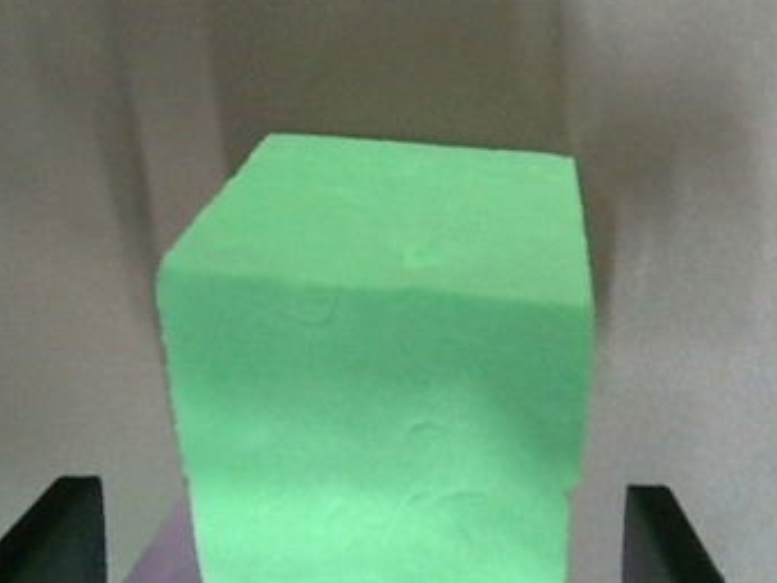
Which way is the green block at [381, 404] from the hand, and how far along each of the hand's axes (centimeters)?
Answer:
Right 0.5 cm / up 3.7 cm / back 3.9 cm
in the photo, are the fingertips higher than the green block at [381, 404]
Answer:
No
